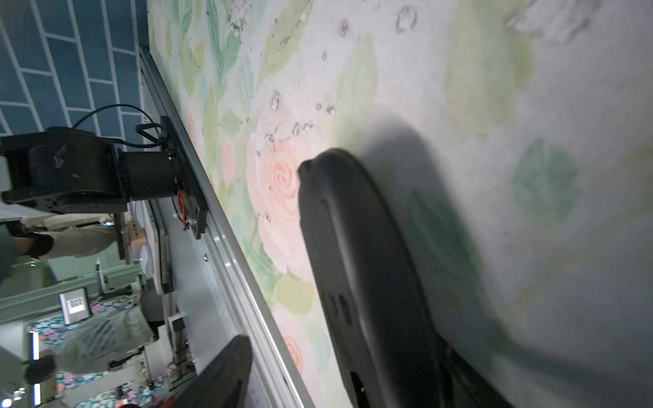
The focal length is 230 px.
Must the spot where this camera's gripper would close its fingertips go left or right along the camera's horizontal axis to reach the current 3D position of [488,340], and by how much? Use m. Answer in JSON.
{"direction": "right", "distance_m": 0.054}

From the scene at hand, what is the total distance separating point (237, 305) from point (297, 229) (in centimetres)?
16.0

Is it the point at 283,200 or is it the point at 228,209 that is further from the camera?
the point at 228,209

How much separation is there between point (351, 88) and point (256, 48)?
3.64 inches

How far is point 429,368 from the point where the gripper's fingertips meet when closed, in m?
0.04

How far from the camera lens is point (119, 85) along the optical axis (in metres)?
0.48

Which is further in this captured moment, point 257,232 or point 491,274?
point 257,232

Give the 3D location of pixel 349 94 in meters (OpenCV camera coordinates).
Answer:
(0.009, -0.050, 0.104)

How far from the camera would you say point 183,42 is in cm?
26.1

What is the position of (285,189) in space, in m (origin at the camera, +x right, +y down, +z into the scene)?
(-0.030, -0.014, 0.156)

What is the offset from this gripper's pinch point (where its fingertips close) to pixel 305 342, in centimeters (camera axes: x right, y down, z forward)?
(-1.8, 4.1, 7.6)

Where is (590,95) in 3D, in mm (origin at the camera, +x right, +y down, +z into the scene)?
(62, -26, 54)

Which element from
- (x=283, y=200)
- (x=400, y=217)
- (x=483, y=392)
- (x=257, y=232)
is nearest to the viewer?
(x=483, y=392)

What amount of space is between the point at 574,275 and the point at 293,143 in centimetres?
13.0

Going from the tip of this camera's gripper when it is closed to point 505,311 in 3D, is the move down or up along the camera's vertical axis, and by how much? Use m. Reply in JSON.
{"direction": "up", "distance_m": 0.021}

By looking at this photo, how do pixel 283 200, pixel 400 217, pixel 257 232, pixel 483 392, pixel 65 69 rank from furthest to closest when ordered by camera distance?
pixel 65 69 > pixel 257 232 > pixel 283 200 > pixel 400 217 > pixel 483 392

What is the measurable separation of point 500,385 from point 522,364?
1.2cm

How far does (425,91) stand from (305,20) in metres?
0.08

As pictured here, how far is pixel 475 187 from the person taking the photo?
0.242ft

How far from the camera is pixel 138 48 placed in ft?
1.46

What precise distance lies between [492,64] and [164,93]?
0.43m

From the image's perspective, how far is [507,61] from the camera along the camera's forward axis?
6.4 cm

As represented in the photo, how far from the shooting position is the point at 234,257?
0.25m

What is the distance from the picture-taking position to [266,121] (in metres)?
0.16

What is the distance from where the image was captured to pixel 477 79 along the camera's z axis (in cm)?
6.9

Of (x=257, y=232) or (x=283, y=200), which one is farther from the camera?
(x=257, y=232)

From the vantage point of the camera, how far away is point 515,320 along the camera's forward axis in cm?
7.2
